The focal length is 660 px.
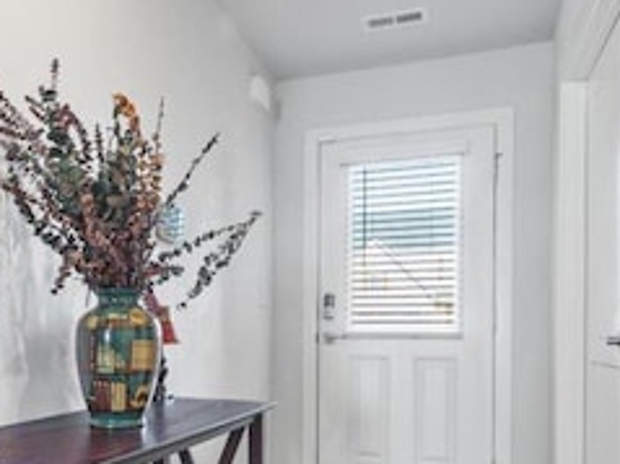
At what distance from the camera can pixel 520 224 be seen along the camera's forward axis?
3.60 m

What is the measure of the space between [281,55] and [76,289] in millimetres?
2175

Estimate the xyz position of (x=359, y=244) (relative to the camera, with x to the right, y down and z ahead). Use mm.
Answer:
(234, 96, 3781)

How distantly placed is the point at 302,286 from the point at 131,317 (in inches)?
91.4

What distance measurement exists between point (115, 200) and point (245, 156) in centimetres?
195

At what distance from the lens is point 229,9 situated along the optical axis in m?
3.19

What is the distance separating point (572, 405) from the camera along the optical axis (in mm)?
3091

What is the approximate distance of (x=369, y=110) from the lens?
386 cm

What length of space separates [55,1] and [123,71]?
39 centimetres

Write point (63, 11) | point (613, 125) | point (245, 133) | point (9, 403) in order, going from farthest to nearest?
point (245, 133) > point (613, 125) > point (63, 11) > point (9, 403)

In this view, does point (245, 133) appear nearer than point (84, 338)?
No

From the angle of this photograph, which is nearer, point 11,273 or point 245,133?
point 11,273

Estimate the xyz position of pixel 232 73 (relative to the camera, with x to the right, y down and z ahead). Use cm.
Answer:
(-40, -73, 327)

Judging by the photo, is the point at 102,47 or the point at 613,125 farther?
the point at 613,125

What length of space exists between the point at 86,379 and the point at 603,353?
2096 mm

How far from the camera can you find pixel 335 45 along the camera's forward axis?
142 inches

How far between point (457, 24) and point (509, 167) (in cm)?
74

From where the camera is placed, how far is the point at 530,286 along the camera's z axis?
11.6 feet

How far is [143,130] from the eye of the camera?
232cm

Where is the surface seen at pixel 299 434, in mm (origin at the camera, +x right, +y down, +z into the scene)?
(-77, 1152, 3646)

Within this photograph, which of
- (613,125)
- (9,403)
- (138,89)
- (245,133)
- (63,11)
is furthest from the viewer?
(245,133)

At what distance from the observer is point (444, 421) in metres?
3.56

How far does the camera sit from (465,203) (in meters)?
3.68
